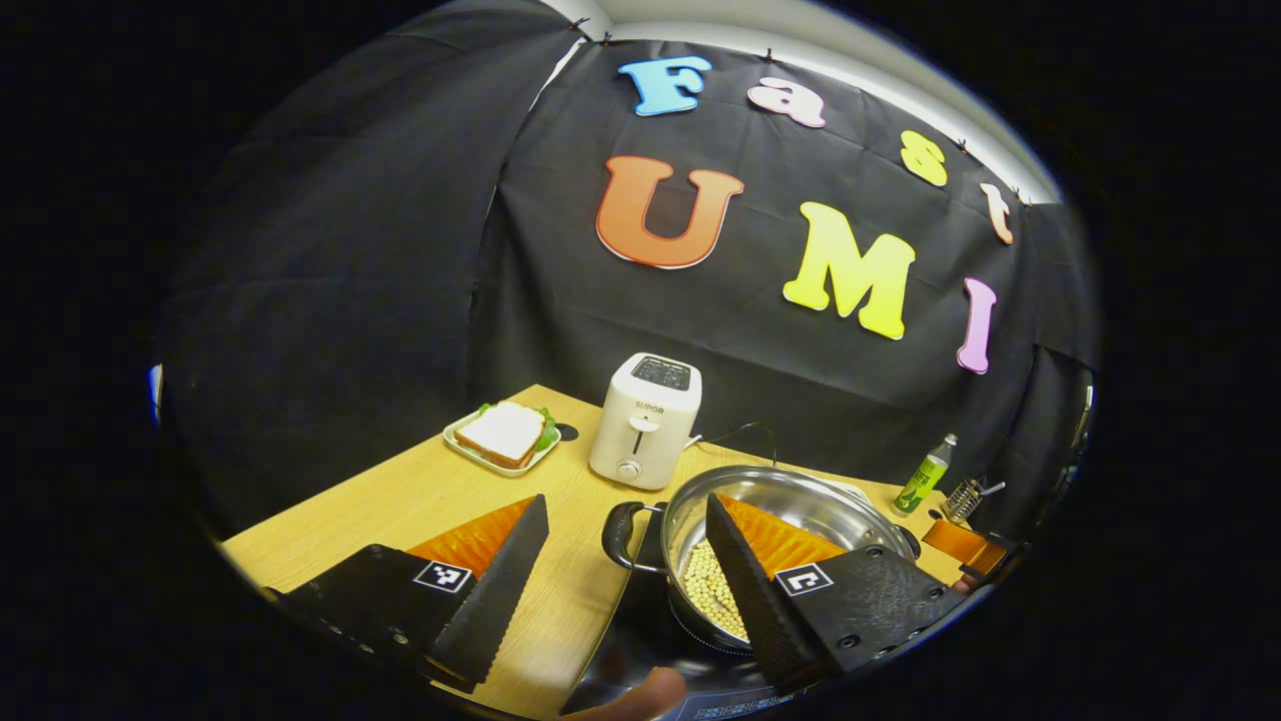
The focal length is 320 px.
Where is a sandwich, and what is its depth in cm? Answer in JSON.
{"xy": [508, 432], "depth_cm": 39.8}
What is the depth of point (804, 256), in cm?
60.4
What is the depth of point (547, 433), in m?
0.44
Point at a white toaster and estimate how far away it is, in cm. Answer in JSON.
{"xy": [656, 384], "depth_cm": 41.1}
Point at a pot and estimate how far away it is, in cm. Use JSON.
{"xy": [772, 494], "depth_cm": 27.9}
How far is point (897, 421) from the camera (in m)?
0.59
